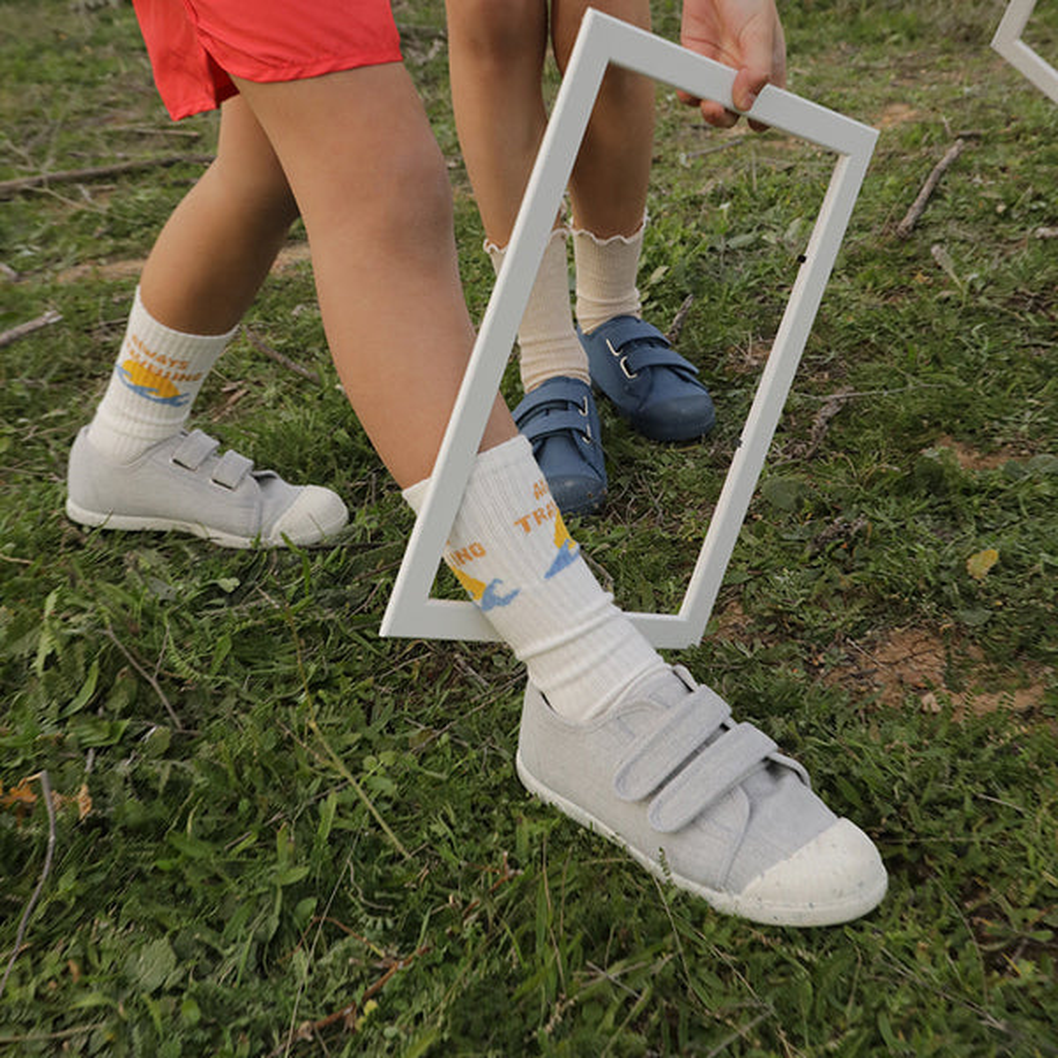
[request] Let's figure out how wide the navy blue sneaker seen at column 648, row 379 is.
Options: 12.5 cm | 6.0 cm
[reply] 6.0 cm
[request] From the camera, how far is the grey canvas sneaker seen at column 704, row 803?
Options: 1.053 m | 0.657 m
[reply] 0.657 m
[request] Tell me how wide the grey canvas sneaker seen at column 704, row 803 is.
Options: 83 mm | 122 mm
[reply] 83 mm
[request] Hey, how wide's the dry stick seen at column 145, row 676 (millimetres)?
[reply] 4 mm
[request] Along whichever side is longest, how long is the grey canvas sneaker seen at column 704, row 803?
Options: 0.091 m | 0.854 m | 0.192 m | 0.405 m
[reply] 0.192 m
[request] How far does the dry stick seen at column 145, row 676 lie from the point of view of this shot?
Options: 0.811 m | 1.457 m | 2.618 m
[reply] 0.811 m
